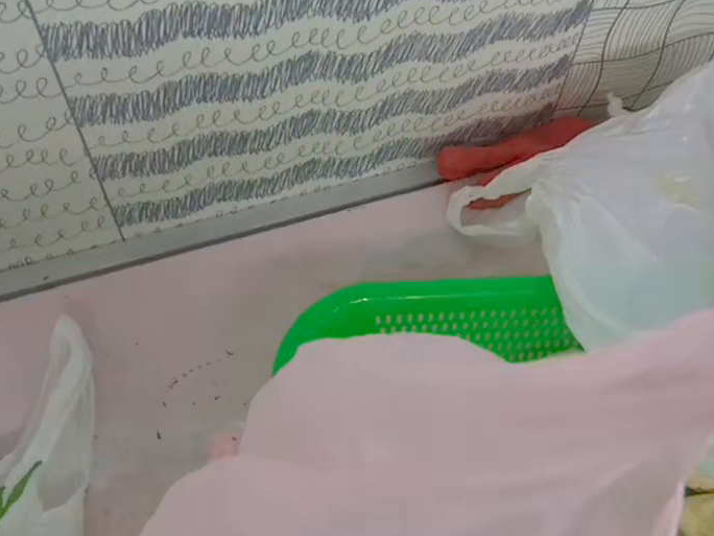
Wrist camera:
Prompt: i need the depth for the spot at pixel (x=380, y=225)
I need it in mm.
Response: 614 mm.

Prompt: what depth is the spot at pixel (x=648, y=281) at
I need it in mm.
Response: 449 mm.

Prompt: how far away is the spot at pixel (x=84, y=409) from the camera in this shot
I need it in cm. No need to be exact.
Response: 52 cm.

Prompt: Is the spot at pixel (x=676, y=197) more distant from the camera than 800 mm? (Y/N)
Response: N.

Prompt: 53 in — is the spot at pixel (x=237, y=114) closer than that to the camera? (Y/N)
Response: Y.

